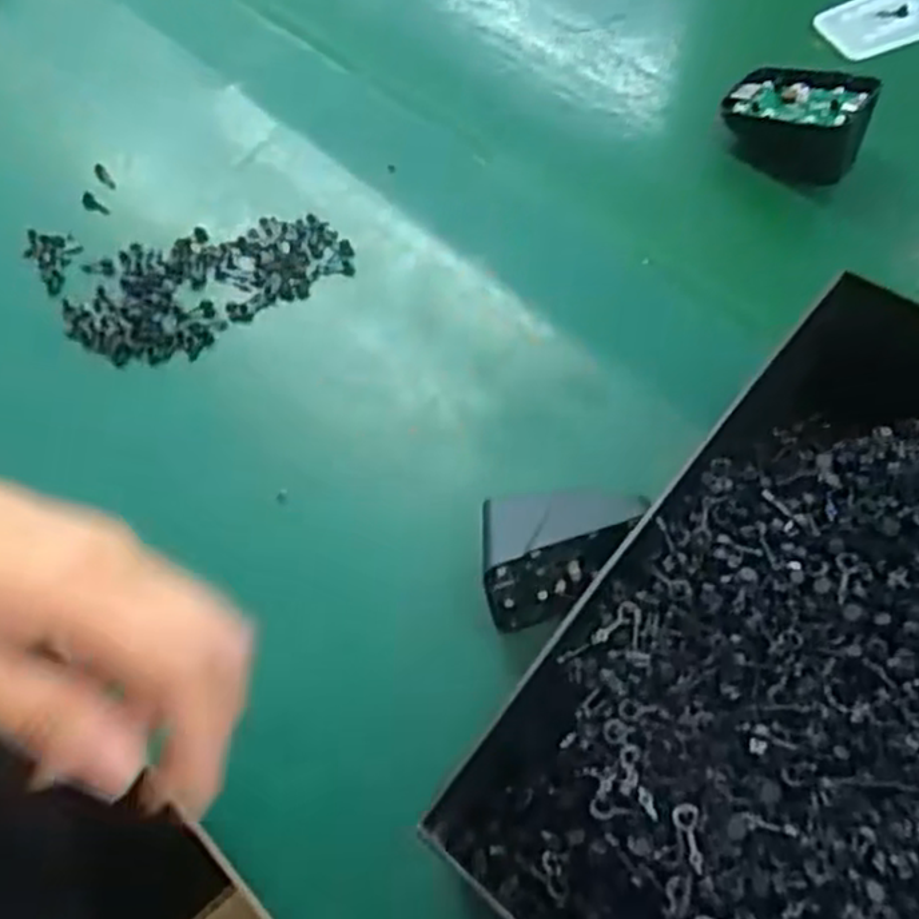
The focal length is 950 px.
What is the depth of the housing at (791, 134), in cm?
46.6
